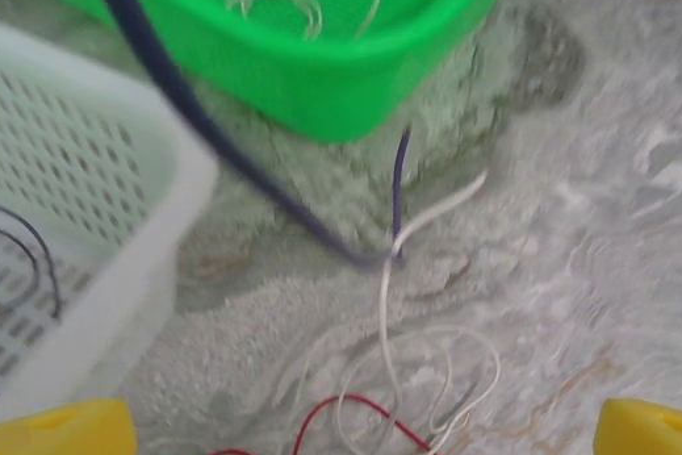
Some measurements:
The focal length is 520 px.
Q1. How far does the green basket near (x=325, y=76) sit to either side of the jaws? Answer in mm. Tell me briefly.
A1. Best guess: 17 mm left.

Q2. Determine the left-right offset of the white basket near (x=88, y=182) from the fingertips. Answer in mm. Tell me briefly.
A2. Just about 122 mm left.

Q3. In the eye-in-hand camera, how far vertically is the green basket near (x=325, y=76) from the gripper's approach line? Answer in mm. Tell me briefly.
A3. Around 35 mm up, I think.

Q4. Determine the axial distance between the fingertips and the white basket near (x=88, y=182). Answer in mm. Tell me briefly.
A4. The white basket near (x=88, y=182) is 145 mm ahead.

Q5. What's the distance to the green basket near (x=325, y=76) from the camera position? Answer in mm. Tell me briefly.
A5. Roughly 236 mm.

